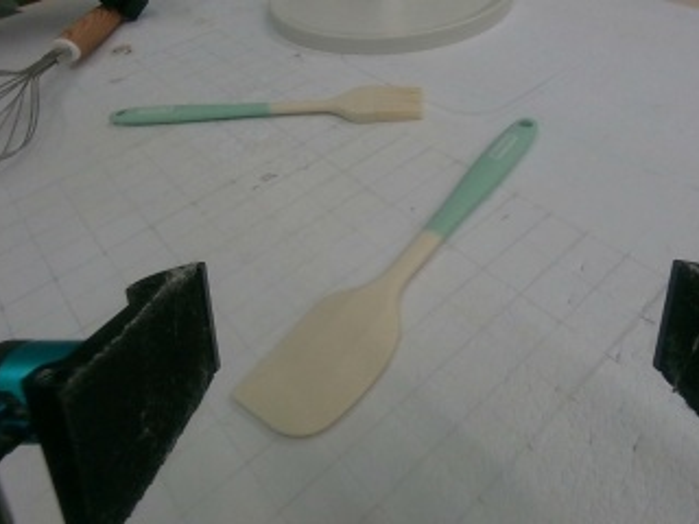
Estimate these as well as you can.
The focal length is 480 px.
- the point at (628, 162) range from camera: 23.4cm.
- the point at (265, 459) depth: 16.0cm.
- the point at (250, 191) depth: 25.6cm.
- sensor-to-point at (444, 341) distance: 18.0cm.
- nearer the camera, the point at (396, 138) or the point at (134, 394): The point at (134, 394).
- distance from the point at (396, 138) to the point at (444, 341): 13.7cm.
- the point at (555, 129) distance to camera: 25.9cm.
